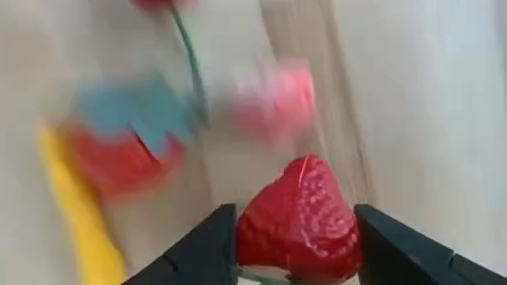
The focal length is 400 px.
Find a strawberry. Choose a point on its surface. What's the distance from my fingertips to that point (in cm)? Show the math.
Where the fingertips would meet: at (305, 221), depth ≈ 10.9 cm
Strawberry: at (297, 228), depth ≈ 9.0 cm
Ahead = object depth - fingertip depth = 9.0 - 10.9 = -1.9 cm
Right of the fingertips ≈ -0.4 cm
Down from the fingertips ≈ -0.2 cm
Straight-line distance = √(ahead² + right² + down²) = √((-1.9)² + (-0.4)² + (-0.2)²) = 2.0 cm
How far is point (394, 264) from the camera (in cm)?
8.0
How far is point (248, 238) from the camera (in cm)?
9.1
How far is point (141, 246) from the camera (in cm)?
14.2
